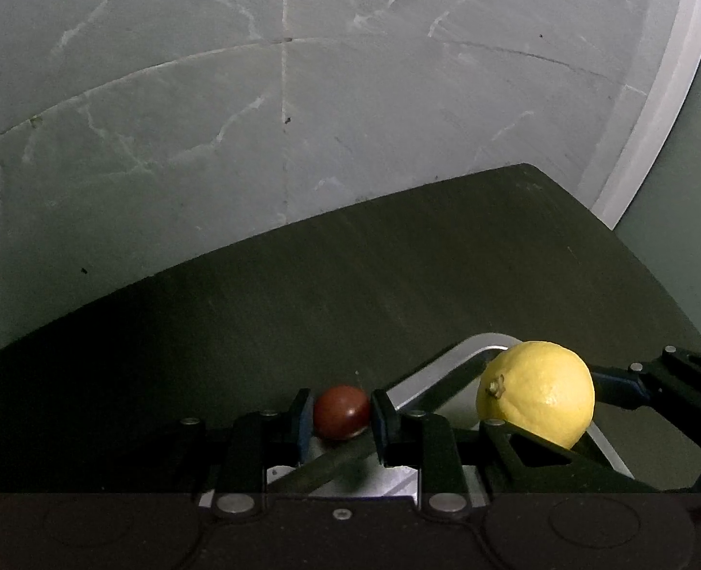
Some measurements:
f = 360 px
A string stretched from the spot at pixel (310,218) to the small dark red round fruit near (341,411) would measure 0.17 m.
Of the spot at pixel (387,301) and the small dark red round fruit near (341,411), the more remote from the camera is the spot at pixel (387,301).
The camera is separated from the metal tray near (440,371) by 0.17 m.
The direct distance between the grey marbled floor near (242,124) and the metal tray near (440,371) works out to 0.18 m.
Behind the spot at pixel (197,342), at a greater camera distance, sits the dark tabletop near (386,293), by 0.04 m.
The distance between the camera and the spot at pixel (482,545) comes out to 0.04 m.
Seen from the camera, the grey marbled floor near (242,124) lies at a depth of 0.21 m.
